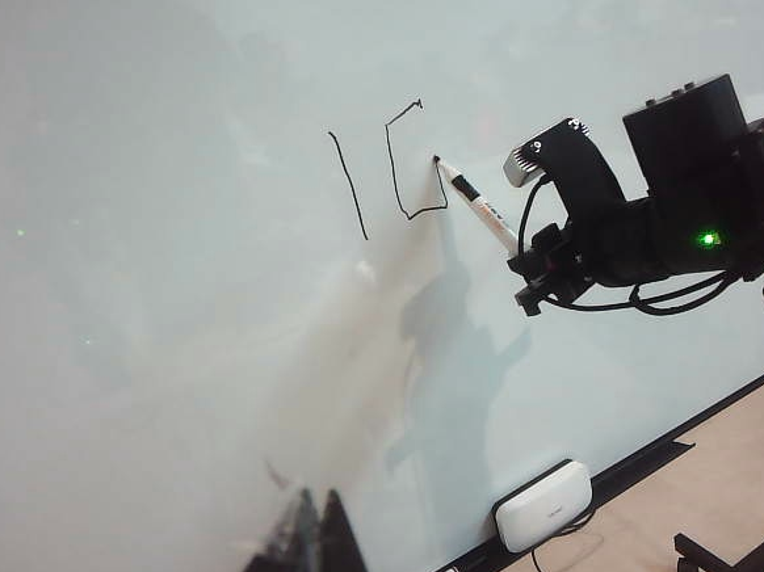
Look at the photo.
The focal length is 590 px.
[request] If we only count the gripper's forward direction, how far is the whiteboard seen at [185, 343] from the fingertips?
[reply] Approx. 34.3 cm.
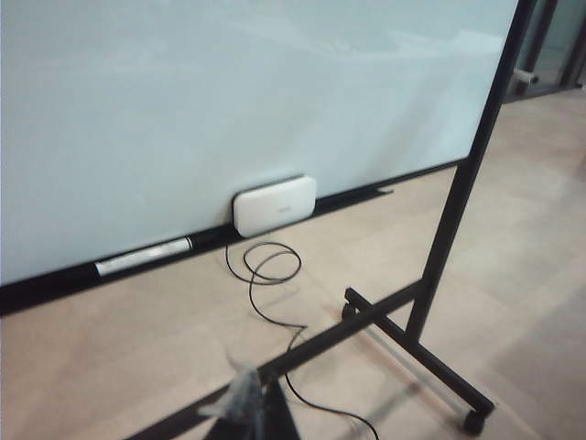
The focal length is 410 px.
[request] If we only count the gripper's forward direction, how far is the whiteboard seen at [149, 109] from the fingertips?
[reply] Approx. 36.2 cm.
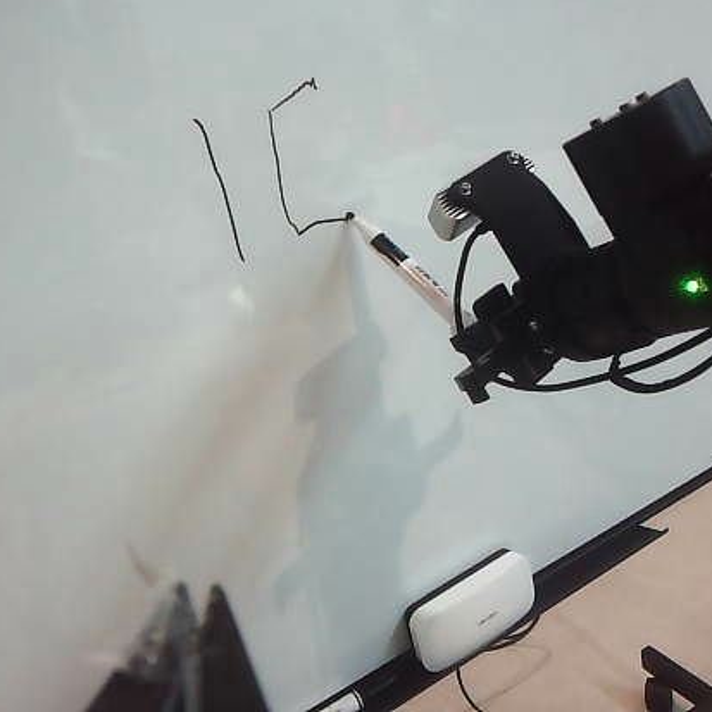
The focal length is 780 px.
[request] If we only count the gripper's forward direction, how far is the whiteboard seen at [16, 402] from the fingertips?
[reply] Approx. 34.0 cm.
